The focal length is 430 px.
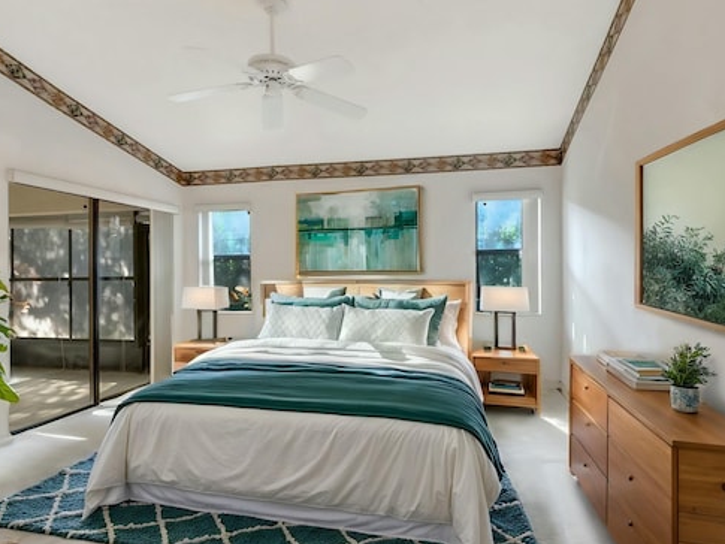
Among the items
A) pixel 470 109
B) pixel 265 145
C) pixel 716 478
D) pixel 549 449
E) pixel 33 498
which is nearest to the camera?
pixel 716 478

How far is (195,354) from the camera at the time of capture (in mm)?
4613

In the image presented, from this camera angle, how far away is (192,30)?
9.52 ft

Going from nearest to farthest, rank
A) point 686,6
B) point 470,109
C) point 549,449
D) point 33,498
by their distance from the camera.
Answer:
point 686,6
point 33,498
point 549,449
point 470,109

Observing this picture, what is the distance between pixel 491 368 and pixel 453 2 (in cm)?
287

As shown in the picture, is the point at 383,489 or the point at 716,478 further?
the point at 383,489

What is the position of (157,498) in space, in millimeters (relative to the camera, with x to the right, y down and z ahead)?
(-1106, 1234, 2445)

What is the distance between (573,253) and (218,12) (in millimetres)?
3285

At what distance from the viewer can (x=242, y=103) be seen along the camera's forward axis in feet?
12.6

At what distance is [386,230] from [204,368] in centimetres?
244

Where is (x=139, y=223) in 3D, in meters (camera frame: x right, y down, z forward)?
(-2.35, -0.52, 4.77)

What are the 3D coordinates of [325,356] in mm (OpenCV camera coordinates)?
(-255, 597, 3089)

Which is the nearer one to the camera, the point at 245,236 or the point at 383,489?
the point at 383,489

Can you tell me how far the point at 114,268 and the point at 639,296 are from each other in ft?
15.0

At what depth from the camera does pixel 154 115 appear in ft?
13.5

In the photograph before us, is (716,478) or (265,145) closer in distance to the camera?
(716,478)

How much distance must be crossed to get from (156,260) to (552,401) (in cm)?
441

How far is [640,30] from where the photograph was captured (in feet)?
7.48

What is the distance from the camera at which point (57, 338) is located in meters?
4.11

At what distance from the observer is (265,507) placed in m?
2.29

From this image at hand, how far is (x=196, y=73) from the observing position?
3.35 m

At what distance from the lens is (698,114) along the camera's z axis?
1776 mm

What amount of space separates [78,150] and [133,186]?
68 centimetres
